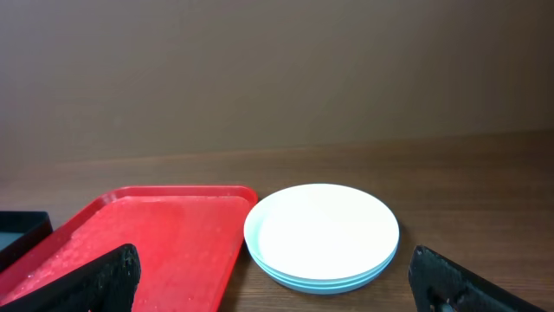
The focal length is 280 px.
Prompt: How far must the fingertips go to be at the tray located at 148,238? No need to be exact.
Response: 36 cm

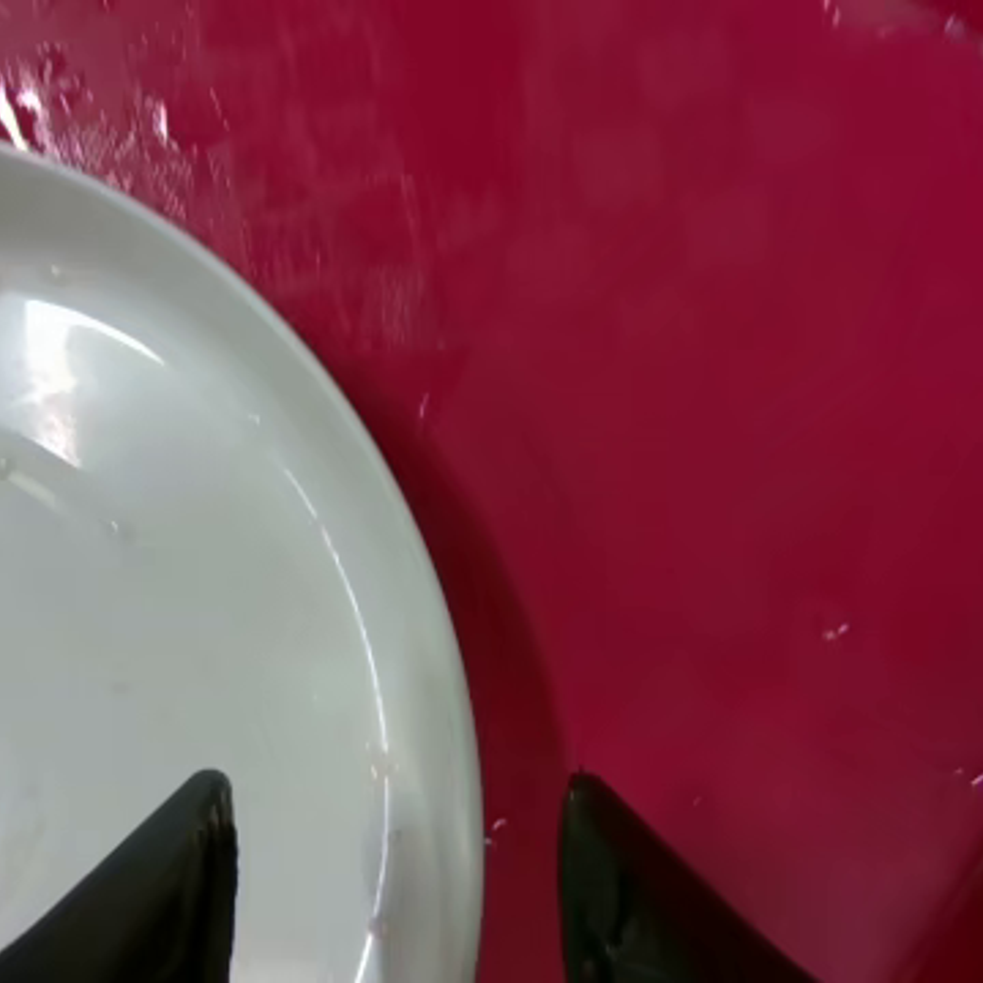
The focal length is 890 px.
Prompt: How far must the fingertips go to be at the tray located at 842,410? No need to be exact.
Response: 8 cm

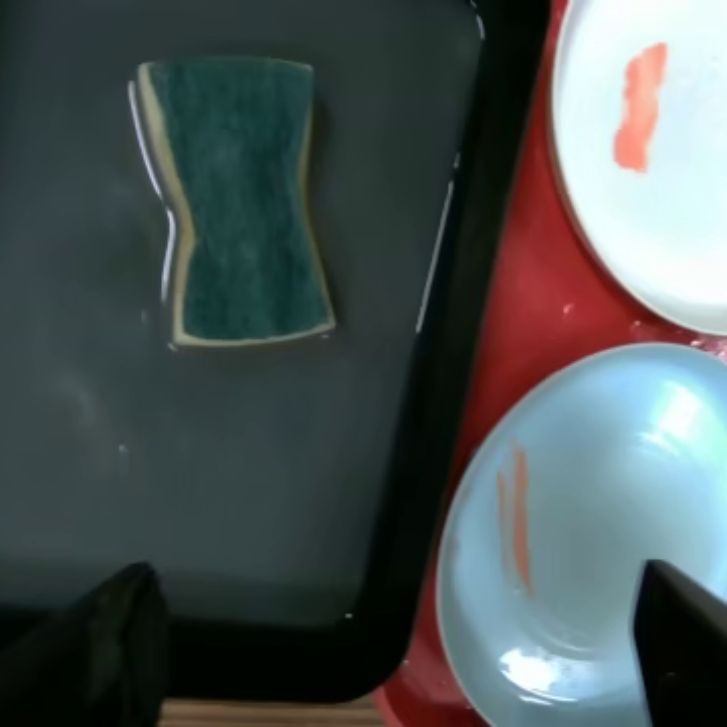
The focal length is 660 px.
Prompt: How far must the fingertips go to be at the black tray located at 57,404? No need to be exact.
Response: 17 cm

